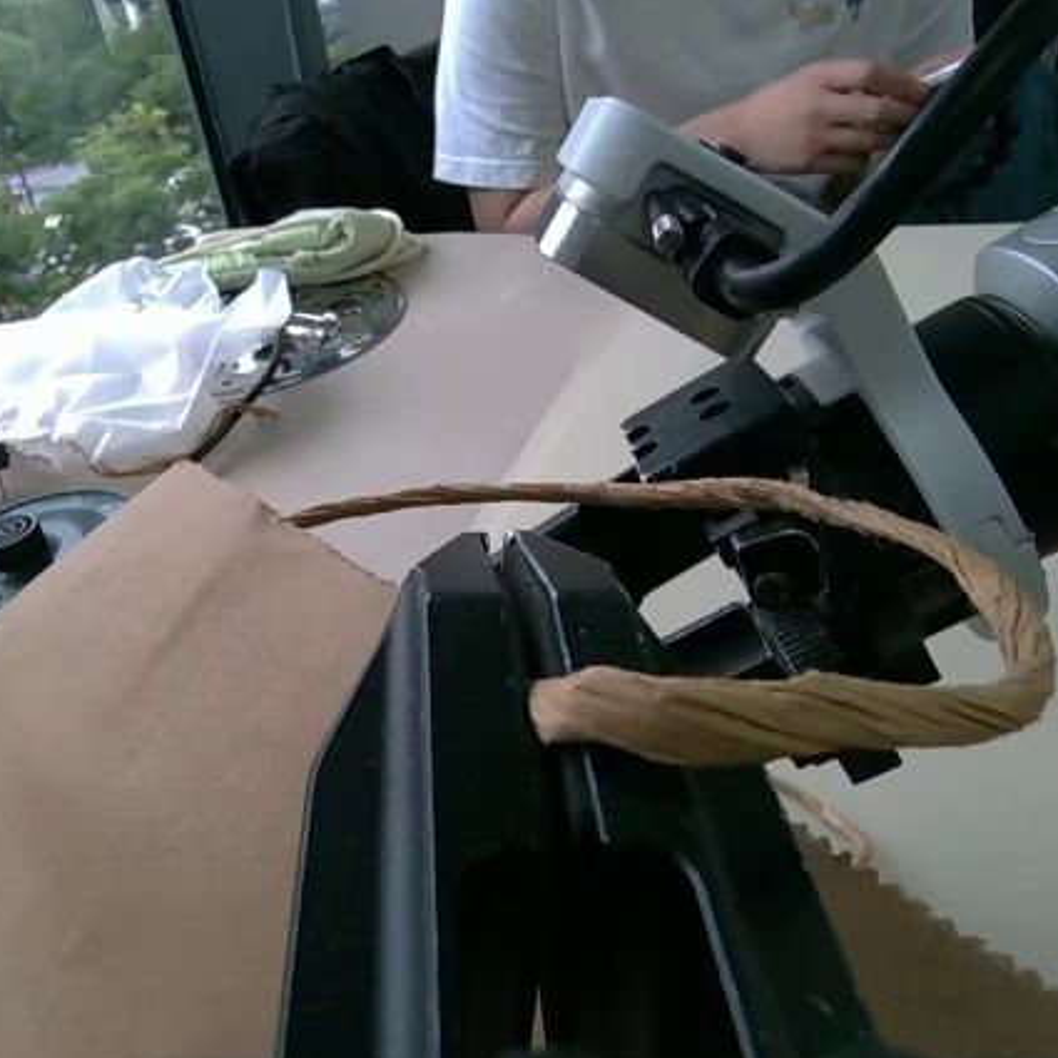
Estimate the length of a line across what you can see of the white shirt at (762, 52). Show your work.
Actual size ≈ 44.3 cm
Opposite edges: (441, 52), (947, 52)
Size in the image = 947 - 441 = 506 px
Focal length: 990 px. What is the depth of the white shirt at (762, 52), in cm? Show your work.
Distance from the camera = focal length * actual size / size in the image = 990 * 44.3 / 506 = 86.7 cm
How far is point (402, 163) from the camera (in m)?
0.878
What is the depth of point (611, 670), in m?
0.064
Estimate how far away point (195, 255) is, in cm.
68.9
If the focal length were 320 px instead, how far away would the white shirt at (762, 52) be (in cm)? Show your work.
Distance from the camera = focal length * actual size / size in the image = 320 * 44.3 / 506 = 28.0 cm
